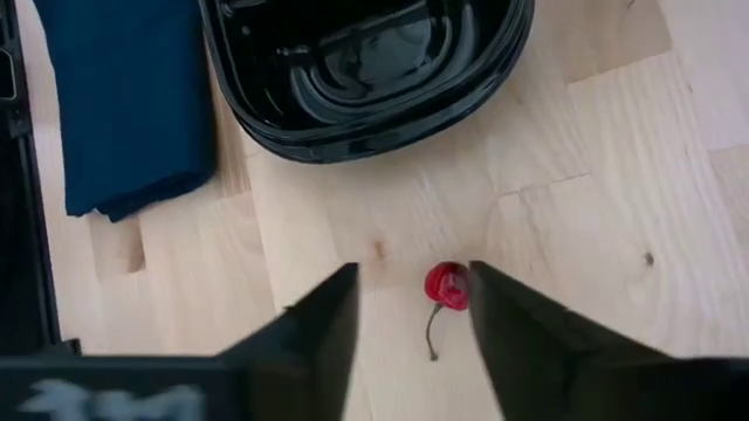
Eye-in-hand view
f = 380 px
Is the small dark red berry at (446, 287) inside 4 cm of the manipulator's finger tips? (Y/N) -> N
